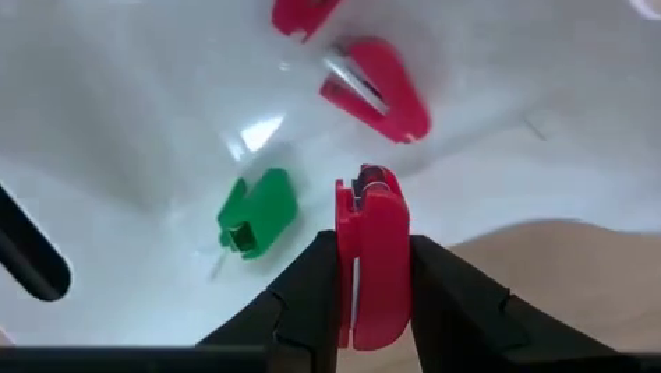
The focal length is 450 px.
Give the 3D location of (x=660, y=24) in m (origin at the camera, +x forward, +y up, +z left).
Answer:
(0.103, 0.037, -0.076)

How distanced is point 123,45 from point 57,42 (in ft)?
0.082

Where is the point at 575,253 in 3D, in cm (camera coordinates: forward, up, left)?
(19.8, -3.0, -10.8)

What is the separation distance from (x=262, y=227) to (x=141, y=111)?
0.076 meters

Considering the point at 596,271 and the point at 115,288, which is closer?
the point at 115,288

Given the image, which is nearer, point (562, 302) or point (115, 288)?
point (115, 288)

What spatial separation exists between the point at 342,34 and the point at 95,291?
132mm

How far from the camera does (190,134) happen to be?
192 millimetres

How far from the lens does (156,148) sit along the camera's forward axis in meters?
0.196

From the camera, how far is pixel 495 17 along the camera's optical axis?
16.0 centimetres

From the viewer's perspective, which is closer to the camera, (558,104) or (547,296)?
(558,104)

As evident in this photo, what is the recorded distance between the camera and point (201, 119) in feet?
0.620

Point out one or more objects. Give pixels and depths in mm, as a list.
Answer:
- red staple remover (368, 263): 92 mm

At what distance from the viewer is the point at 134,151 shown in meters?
0.196

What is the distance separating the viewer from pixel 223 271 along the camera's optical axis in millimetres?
199

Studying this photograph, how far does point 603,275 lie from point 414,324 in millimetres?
147

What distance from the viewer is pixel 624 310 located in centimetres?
20.8

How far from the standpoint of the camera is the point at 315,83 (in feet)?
0.582
